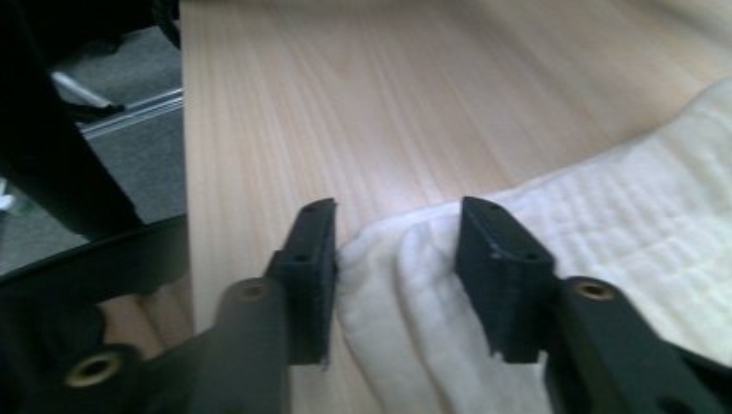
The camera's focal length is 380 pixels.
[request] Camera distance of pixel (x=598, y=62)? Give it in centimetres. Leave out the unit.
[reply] 14.7
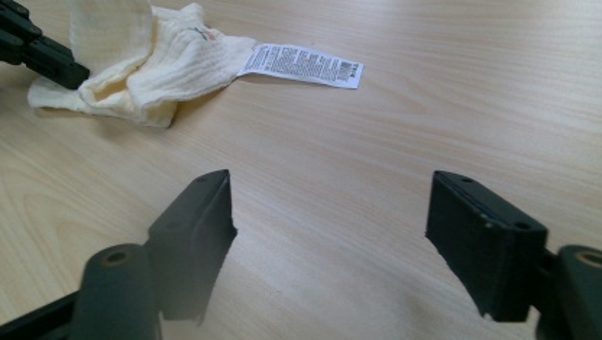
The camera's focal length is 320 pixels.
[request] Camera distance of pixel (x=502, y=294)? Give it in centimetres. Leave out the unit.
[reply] 7.0
